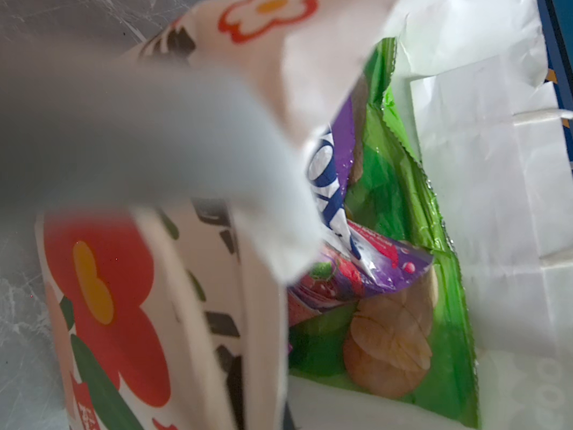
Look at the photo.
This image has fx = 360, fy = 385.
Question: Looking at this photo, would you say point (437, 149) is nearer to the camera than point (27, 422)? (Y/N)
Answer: Y

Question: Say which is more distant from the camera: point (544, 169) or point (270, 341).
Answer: Point (544, 169)

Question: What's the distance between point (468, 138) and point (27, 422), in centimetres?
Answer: 33.5 centimetres

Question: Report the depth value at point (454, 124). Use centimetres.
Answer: 20.5 centimetres

